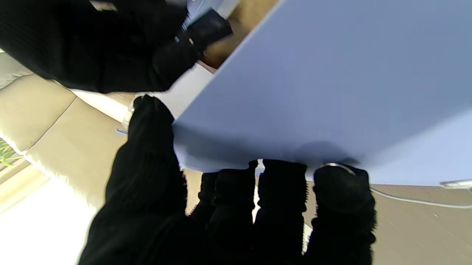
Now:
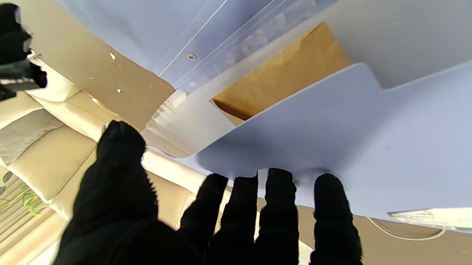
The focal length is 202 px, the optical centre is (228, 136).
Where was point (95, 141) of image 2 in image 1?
[75, 94]
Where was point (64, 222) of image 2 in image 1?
[43, 175]
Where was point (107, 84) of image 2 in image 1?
hidden
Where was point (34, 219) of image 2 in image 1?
[7, 169]
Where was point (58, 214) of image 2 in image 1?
[34, 165]
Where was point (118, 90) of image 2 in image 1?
hidden
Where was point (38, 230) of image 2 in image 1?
[12, 181]
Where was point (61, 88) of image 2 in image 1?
hidden
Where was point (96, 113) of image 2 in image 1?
hidden
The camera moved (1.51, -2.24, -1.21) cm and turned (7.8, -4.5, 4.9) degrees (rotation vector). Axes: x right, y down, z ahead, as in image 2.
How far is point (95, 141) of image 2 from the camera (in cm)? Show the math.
Same point in image 1: (75, 94)
Lens distortion: small
Without the rotation = (75, 94) rotated by (-7.8, 4.5, -4.9) degrees = (99, 135)
Disparity in y = 135 - 141 = -6 px, too small to triangulate
Depth by eye ≈ 65.4 cm
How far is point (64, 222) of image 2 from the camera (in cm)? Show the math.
Same point in image 1: (43, 175)
Lens distortion: small
Without the rotation = (43, 175) rotated by (-7.8, 4.5, -4.9) degrees = (69, 216)
Disparity in y = 216 - 222 = -6 px, too small to triangulate
Depth by eye ≈ 50.7 cm
